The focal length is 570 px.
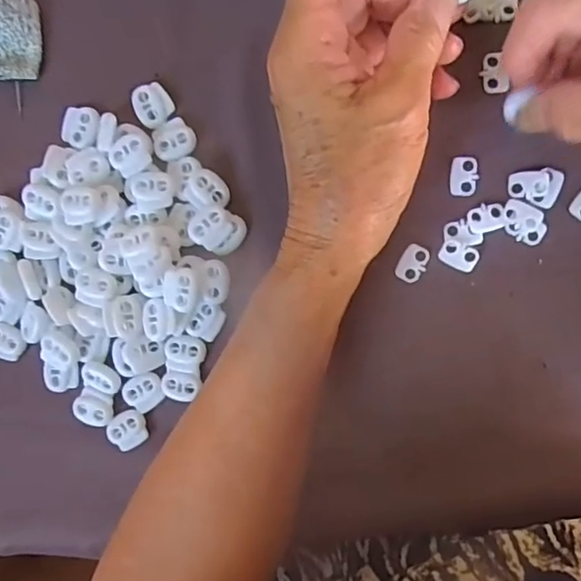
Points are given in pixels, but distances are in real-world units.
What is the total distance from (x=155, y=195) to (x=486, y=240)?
168mm

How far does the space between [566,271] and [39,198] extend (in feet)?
0.890

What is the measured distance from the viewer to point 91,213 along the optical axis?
0.295m

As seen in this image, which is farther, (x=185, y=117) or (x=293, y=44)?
(x=185, y=117)

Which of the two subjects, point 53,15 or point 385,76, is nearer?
point 385,76

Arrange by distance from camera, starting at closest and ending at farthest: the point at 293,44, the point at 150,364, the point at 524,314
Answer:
the point at 293,44, the point at 524,314, the point at 150,364

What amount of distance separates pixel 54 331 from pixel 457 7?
0.250 meters

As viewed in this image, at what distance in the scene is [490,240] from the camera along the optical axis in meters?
0.277

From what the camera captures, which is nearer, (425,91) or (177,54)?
(425,91)

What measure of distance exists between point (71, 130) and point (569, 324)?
274 millimetres

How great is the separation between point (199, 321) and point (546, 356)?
0.176 metres

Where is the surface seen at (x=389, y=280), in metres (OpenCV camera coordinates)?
(0.050, -0.005, 0.285)

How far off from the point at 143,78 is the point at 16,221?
10.1 cm

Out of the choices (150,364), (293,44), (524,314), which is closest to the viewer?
(293,44)

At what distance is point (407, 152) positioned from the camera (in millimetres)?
221

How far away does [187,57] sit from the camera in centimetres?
30.4

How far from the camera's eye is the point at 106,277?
11.65 inches

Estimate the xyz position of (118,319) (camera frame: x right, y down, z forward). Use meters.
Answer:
(-0.088, 0.015, 0.294)

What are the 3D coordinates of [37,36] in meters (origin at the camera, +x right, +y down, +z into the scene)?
(-0.133, -0.133, 0.310)

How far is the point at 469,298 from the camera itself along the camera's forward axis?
0.918 ft

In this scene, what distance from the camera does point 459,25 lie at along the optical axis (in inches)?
10.85

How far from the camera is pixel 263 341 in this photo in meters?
0.238

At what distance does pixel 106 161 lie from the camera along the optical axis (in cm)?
30.0
